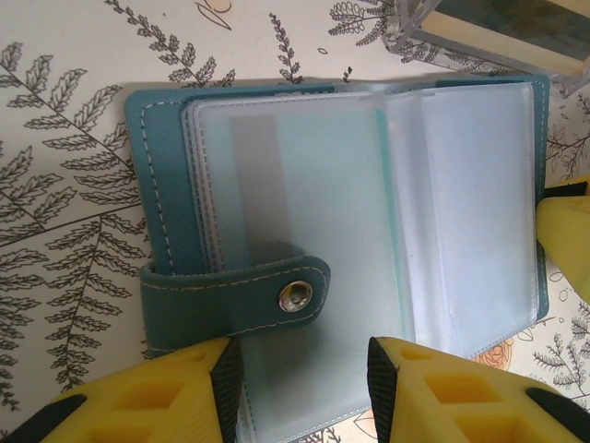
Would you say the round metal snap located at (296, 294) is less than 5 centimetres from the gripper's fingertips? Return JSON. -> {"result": true}
